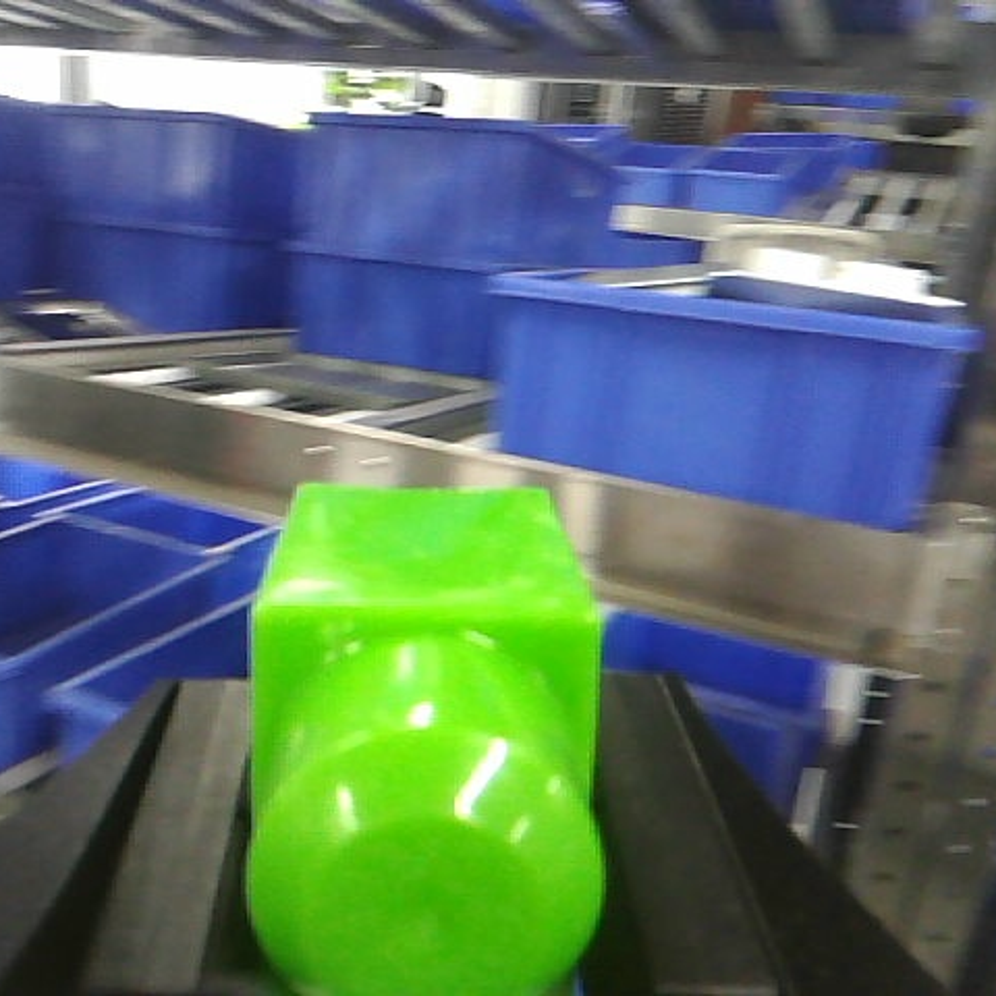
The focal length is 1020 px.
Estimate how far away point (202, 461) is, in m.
1.004
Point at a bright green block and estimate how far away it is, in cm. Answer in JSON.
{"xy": [428, 725], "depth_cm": 8.6}
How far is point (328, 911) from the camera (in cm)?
8.5
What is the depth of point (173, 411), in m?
1.005
